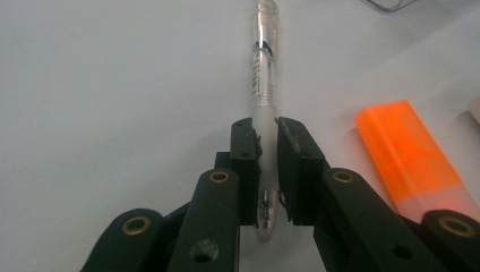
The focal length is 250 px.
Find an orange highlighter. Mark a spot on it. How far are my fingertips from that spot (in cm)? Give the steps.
Where the fingertips would meet: pixel (262, 140), depth: about 11.2 cm
Orange highlighter: pixel (420, 178), depth: about 9.0 cm
Ahead = object depth - fingertip depth = 9.0 - 11.2 = -2.2 cm
Right of the fingertips: about 5.7 cm
Down from the fingertips: about 1.4 cm
Straight-line distance = sqrt(ahead^2 + right^2 + down^2) = sqrt((-2.2)^2 + 5.7^2 + 1.4^2) = 6.3 cm
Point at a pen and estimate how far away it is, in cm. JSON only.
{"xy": [265, 50], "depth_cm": 14.0}
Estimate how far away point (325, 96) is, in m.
0.127
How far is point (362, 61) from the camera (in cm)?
14.0
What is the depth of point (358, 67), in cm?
13.8
